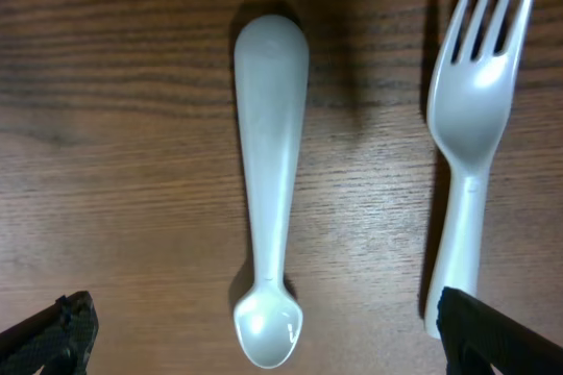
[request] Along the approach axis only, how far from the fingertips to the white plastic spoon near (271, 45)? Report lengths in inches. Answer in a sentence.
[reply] Along where the gripper points, the separation between its tips and the white plastic spoon near (271, 45) is 1.3 inches.
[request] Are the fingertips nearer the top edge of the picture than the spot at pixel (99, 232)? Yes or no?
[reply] No.
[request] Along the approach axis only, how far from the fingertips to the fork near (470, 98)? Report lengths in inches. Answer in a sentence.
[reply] Along where the gripper points, the separation between its tips and the fork near (470, 98) is 1.4 inches.
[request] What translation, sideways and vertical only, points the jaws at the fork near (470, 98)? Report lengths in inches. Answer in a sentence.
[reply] Pointing the fingers straight at the fork near (470, 98) calls for a shift of 2.6 inches right and 2.1 inches up.
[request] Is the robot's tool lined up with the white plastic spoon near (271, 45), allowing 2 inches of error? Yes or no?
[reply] No
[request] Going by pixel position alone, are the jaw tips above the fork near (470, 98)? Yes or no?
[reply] No.
